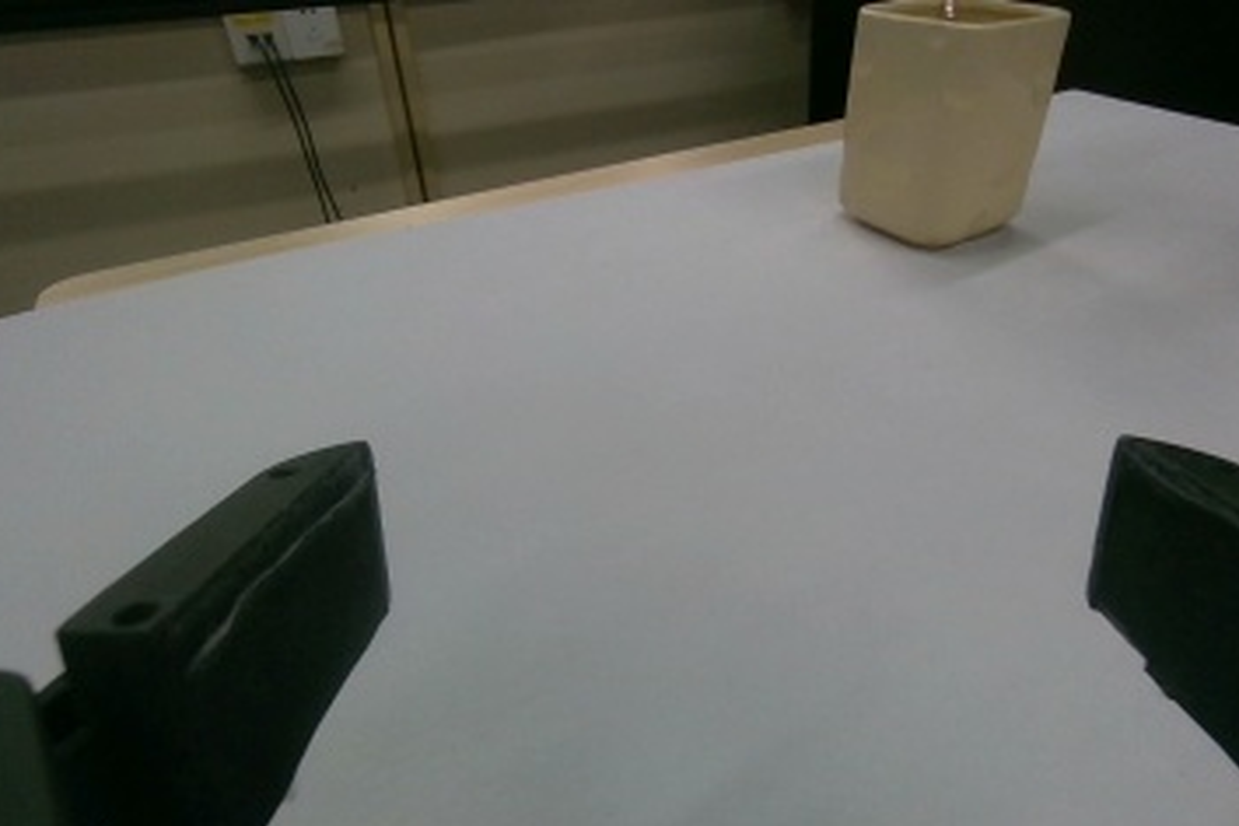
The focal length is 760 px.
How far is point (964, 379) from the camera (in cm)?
29.7
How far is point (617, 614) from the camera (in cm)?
20.7
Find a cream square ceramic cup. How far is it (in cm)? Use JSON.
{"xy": [953, 78], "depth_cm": 34.2}
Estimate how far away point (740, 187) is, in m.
0.472
